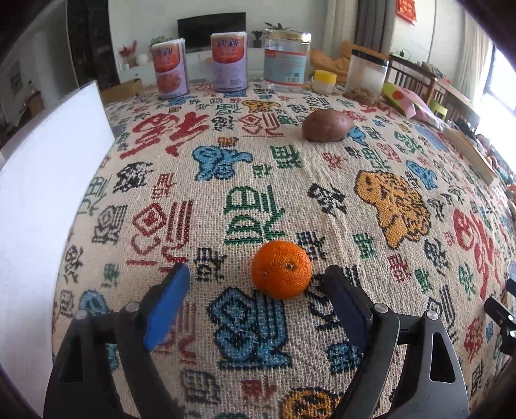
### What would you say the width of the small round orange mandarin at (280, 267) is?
approximately 1.3 in

